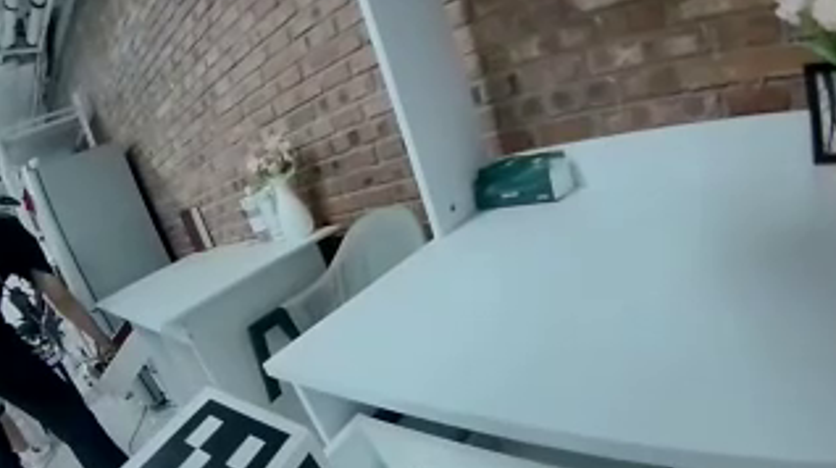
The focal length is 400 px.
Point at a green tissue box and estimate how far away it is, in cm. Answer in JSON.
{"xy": [537, 177], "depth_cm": 65.7}
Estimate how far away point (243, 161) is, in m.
1.421
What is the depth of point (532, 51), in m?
0.719
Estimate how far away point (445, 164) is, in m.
0.681
